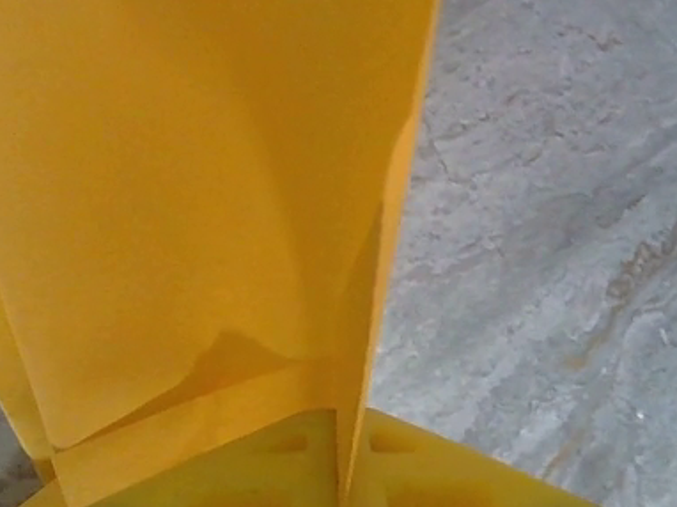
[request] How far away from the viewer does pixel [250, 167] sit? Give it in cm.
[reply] Pixel [250, 167] appears at a camera distance of 11.8 cm.
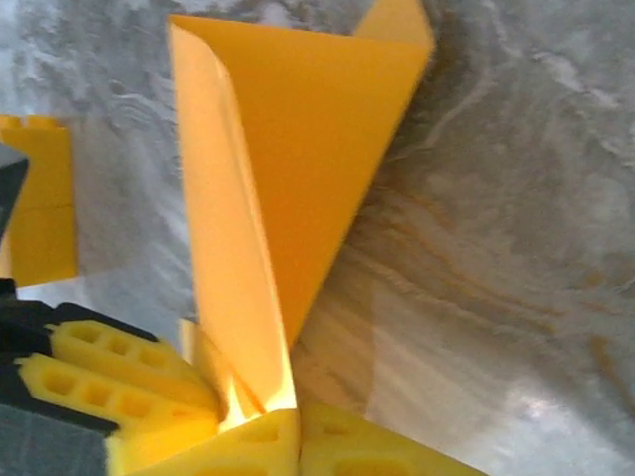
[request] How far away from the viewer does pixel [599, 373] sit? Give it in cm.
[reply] Pixel [599, 373] appears at a camera distance of 9.4 cm.
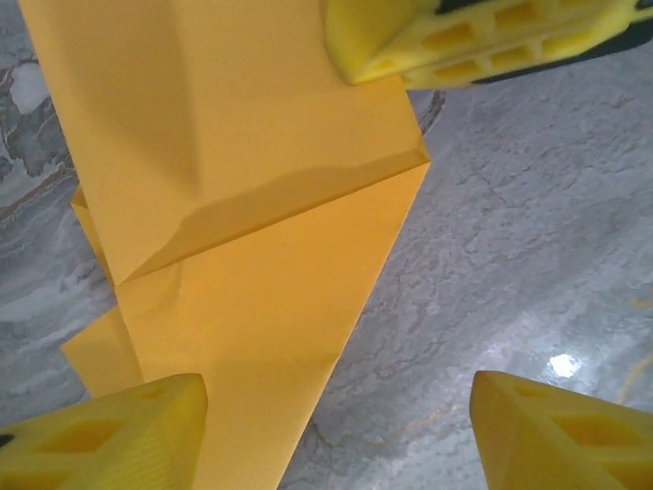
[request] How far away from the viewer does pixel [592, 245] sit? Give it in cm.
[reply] Pixel [592, 245] appears at a camera distance of 16.3 cm.
